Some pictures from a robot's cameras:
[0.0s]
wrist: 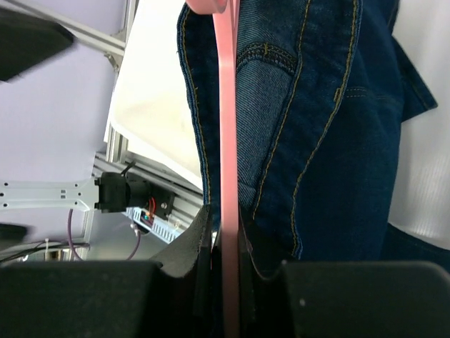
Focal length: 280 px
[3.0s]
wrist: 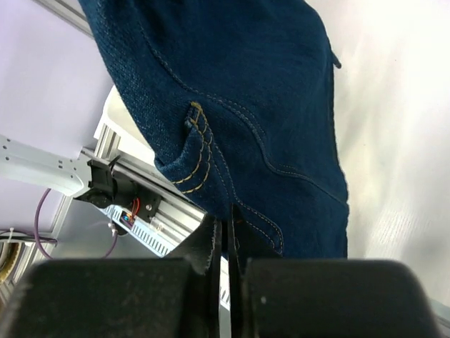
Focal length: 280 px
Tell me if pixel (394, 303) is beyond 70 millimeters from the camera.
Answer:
No.
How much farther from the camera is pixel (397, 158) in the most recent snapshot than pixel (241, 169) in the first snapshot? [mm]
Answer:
249
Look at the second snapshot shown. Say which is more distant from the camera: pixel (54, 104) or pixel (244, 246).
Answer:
pixel (54, 104)
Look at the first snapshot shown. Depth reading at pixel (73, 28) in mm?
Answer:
661
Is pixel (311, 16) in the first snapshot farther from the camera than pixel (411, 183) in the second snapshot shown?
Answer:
No.
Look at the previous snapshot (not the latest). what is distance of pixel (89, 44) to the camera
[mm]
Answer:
698
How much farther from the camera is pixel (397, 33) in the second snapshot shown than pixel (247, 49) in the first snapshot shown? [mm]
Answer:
276
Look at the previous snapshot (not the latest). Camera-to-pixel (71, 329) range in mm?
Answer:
29
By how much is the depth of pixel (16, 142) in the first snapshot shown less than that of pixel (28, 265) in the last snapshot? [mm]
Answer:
167
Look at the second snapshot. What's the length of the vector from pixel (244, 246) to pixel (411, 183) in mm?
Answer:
390
